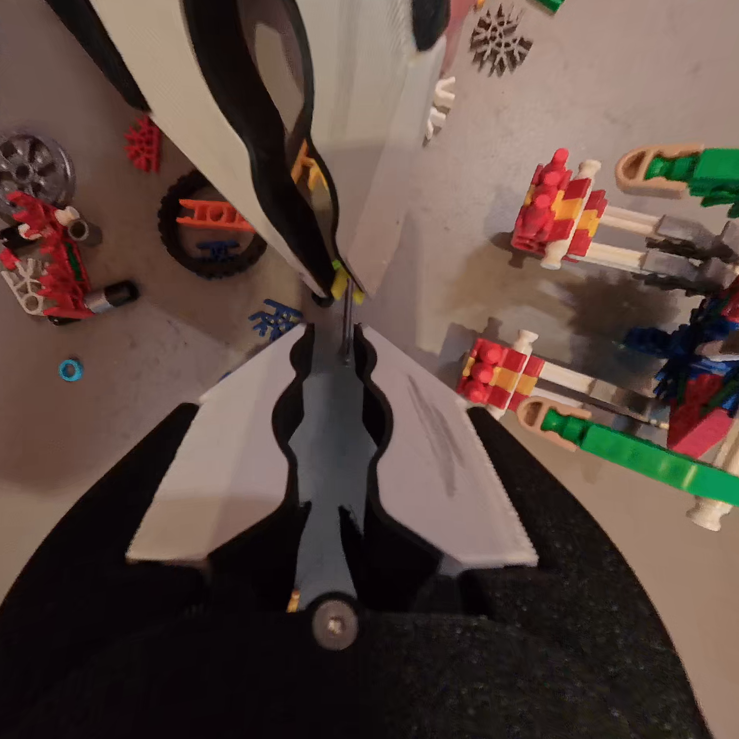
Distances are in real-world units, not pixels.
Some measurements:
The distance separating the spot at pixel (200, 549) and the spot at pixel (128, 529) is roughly 0.5 inches.
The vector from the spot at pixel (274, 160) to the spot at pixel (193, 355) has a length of 3.9 inches.
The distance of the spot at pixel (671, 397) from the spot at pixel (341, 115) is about 5.1 inches.
